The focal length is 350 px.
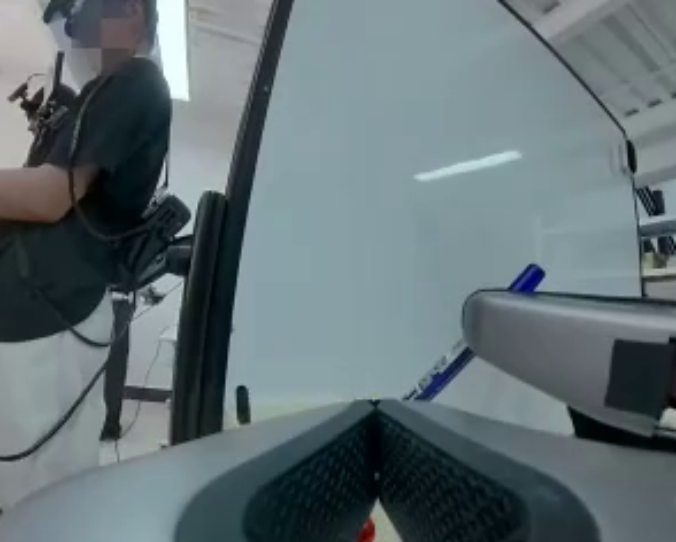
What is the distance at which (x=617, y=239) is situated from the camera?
0.777 m

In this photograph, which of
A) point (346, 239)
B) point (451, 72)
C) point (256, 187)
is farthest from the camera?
point (451, 72)

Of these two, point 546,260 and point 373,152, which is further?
point 546,260

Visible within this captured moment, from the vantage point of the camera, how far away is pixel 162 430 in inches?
88.50

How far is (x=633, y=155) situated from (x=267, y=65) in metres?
1.166

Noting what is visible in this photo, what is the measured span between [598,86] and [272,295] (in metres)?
3.275

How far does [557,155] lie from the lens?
2.014 feet

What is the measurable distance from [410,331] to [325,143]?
0.730ft

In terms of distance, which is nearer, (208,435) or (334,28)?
(208,435)

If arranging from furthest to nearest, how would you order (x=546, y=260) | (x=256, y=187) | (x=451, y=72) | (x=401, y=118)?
(x=546, y=260) → (x=451, y=72) → (x=401, y=118) → (x=256, y=187)

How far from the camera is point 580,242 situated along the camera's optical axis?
25.11 inches

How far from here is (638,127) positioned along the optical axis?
7.830ft

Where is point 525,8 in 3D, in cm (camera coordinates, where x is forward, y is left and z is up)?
(166.2, -117.4, 167.4)

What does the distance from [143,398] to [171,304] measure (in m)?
0.839

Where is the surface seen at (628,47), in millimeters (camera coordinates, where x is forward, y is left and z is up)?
(1687, -2062, 1584)

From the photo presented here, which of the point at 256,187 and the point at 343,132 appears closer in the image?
the point at 256,187

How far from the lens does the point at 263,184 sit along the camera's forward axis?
30.1 cm

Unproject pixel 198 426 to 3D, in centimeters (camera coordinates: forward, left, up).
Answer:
(25.2, 10.8, -12.0)

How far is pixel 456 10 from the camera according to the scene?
1.567 ft

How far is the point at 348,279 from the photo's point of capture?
1.121 feet

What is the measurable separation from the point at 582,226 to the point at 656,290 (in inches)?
142.85

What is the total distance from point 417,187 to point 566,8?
2.272 meters

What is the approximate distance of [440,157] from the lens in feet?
1.391
